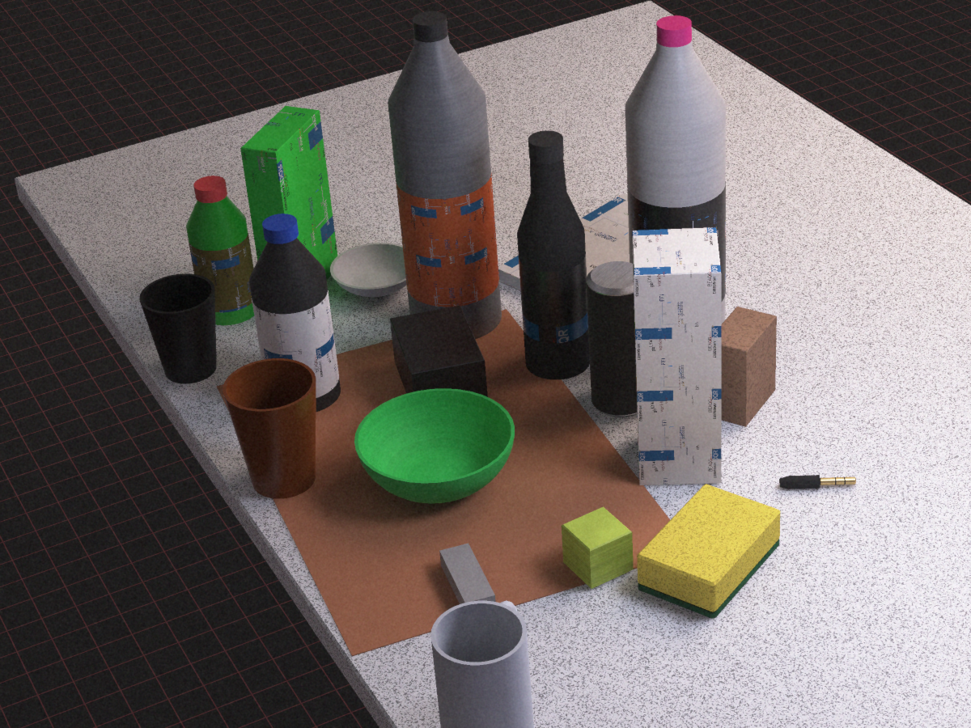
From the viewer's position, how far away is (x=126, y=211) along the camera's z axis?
2.13 meters

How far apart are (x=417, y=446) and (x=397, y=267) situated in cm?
31.0

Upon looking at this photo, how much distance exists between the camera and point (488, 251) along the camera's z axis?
6.021 feet

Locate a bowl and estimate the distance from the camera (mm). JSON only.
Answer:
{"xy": [371, 269], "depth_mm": 1983}

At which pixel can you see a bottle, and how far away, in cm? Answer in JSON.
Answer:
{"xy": [444, 180], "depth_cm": 177.2}

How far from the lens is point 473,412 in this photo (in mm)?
1717

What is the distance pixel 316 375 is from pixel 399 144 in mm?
220

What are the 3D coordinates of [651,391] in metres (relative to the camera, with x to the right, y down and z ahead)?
(0.135, 0.023, 1.612)

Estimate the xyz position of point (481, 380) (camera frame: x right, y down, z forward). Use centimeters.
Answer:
(-0.4, 1.5, 176.2)

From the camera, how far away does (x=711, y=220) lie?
5.780 feet

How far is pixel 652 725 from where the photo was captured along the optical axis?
143.3 centimetres

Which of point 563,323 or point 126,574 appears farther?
point 126,574

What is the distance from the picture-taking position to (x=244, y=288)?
191.0 cm

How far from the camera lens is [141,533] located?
2.75m

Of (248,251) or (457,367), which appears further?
(248,251)

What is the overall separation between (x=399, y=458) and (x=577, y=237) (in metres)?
0.25

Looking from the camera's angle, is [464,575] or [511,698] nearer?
[511,698]

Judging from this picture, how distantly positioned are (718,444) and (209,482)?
4.408 feet

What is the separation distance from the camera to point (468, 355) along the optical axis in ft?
5.77
